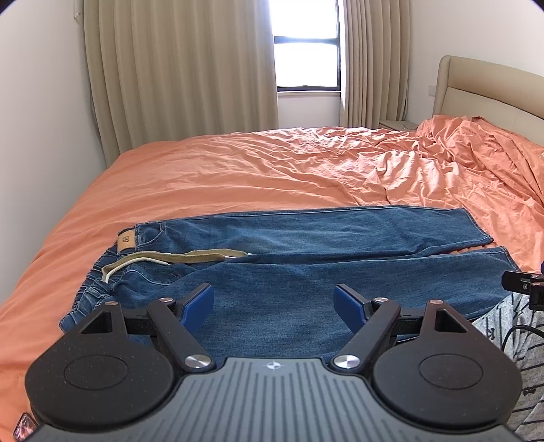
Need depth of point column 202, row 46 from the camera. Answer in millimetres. 1375
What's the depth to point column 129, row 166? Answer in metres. 0.940
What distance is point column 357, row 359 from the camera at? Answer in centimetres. 6.2
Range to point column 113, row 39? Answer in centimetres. 119.7
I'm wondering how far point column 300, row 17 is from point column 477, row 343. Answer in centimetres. 228.1
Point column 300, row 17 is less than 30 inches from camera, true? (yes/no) no
